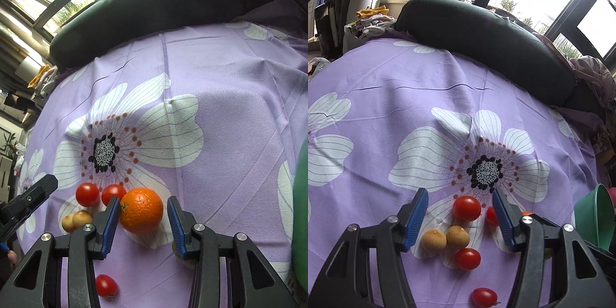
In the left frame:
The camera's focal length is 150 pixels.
Which one's nearer, point (197, 78) or the orange at (141, 211)?
The orange at (141, 211)
Can you tell how far the purple cloth at (229, 118) is from the camera?
120 mm
At what distance from the camera does point (67, 184) appear?
187 mm
